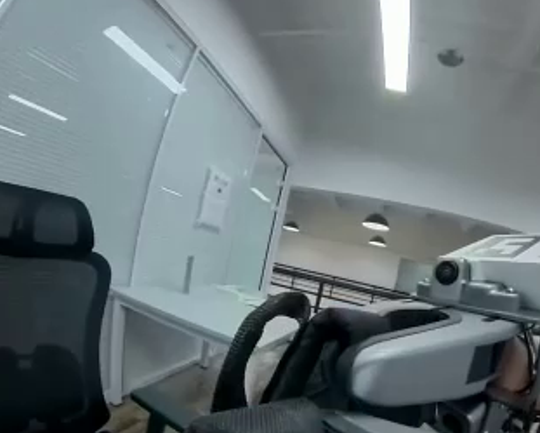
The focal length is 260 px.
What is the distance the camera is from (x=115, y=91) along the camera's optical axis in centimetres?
129.4

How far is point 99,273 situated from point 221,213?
158.3cm

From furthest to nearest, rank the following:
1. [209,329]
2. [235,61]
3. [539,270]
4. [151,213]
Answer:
[235,61], [151,213], [209,329], [539,270]

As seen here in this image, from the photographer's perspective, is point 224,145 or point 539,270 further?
point 224,145

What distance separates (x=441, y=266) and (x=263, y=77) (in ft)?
8.973

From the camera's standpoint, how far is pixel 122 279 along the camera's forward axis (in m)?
1.431

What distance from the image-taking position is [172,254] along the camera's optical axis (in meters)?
1.807

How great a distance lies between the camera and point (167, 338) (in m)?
1.762

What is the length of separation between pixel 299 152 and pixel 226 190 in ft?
5.192

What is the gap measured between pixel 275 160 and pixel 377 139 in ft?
4.289

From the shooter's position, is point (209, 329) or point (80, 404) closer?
point (80, 404)

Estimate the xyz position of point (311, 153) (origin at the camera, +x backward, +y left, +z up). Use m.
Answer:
(-3.516, -0.533, 0.839)

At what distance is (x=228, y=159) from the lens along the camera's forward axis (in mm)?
2296

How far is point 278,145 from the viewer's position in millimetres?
3060

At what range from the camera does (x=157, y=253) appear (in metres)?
1.673

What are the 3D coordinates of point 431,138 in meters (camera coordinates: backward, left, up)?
(-2.911, -1.918, 1.058)

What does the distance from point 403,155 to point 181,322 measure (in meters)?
3.068

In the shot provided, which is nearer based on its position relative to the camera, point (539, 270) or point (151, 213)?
point (539, 270)

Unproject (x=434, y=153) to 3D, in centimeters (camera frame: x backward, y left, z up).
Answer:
(-288.4, -195.7, 86.0)

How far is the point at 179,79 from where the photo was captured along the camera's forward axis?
65.86 inches

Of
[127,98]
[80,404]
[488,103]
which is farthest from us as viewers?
[488,103]

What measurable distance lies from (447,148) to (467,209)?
2.593ft

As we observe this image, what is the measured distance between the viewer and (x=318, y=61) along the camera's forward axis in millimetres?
2710
